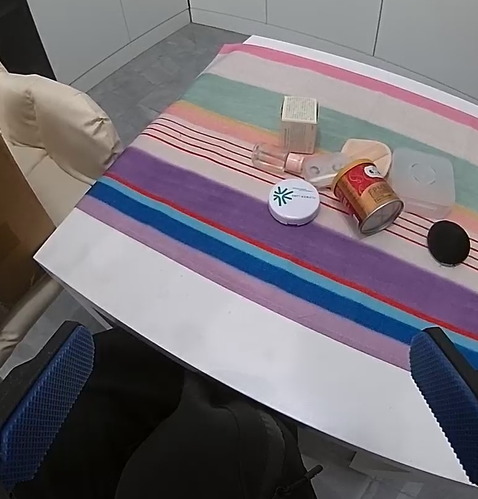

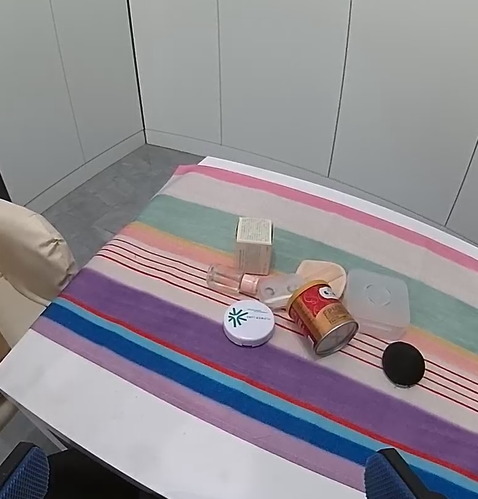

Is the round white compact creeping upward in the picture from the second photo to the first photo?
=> yes
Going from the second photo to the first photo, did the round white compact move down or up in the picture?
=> up
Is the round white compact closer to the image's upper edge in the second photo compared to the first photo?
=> no
